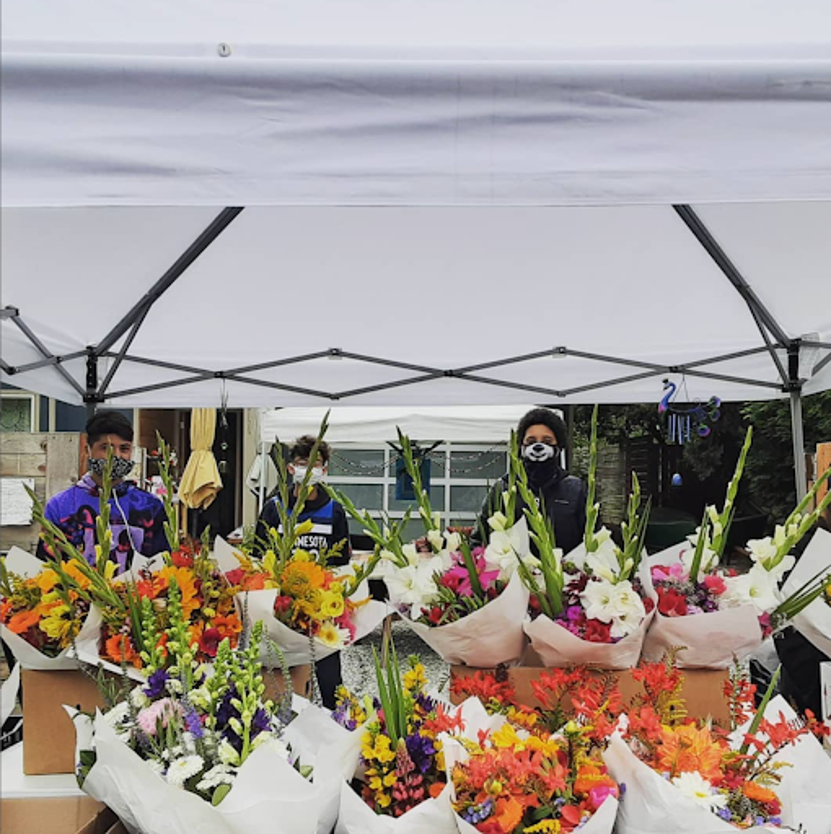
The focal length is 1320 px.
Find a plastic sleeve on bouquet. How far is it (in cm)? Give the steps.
Position in the image: (587, 650)
Opposite edges: (535, 650), (647, 629)
Span in pixels = √((647 − 535)² + (650 − 629)²) = 114 px
Real span ≈ 26.4 cm
Depth = focal length × real span ÷ span in pixels = 1320 × 26.4 ÷ 114 = 305.7 cm
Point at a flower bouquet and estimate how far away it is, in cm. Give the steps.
Position in the image: (587, 583)
Opposite edges: (593, 414), (600, 665)
Span in pixels = √((600 − 593)² + (665 − 414)²) = 251 px
Real span ≈ 58.2 cm
Depth = focal length × real span ÷ span in pixels = 1320 × 58.2 ÷ 251 = 306.1 cm
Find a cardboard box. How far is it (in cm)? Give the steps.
Position in the image: (691, 689)
Opposite edges: (450, 670), (724, 699)
Span in pixels = √((724 − 450)² + (699 − 670)²) = 276 px
Real span ≈ 65.6 cm
Depth = focal length × real span ÷ span in pixels = 1320 × 65.6 ÷ 276 = 313.7 cm
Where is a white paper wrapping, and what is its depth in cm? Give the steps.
Position in the image: (295, 639)
Opposite edges: (243, 623), (373, 629)
Span in pixels = √((373 − 243)² + (629 − 623)²) = 130 px
Real span ≈ 31.7 cm
Depth = focal length × real span ÷ span in pixels = 1320 × 31.7 ÷ 130 = 321.9 cm
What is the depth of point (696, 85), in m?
2.533
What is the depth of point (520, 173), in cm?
257.6
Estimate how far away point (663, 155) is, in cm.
256.9
